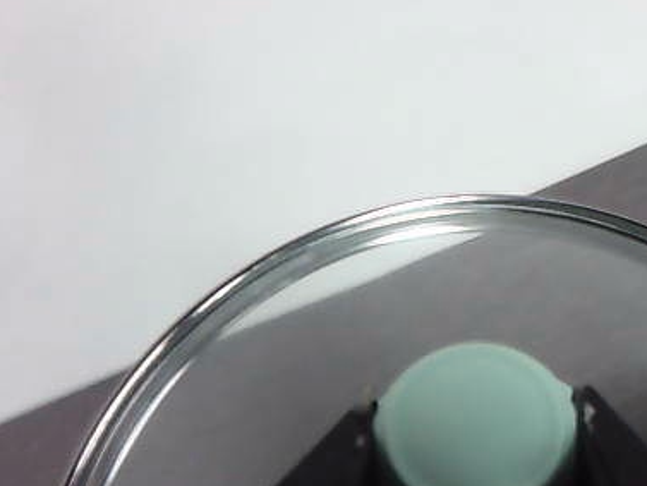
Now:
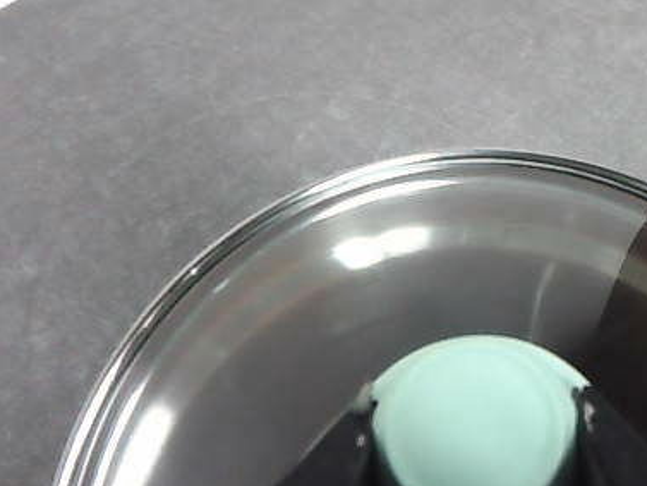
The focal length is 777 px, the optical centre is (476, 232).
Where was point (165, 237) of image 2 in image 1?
hidden
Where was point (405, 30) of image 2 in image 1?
out of view
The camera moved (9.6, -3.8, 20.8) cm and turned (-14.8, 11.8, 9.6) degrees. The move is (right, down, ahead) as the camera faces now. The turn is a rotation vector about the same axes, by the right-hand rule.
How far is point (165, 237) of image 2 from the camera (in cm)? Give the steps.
Match in image 1: hidden, so can't triangulate
Depth by eye ≈ 34.9 cm
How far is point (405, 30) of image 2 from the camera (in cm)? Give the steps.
Match in image 1: out of view, so can't triangulate
Depth by eye ≈ 42.1 cm
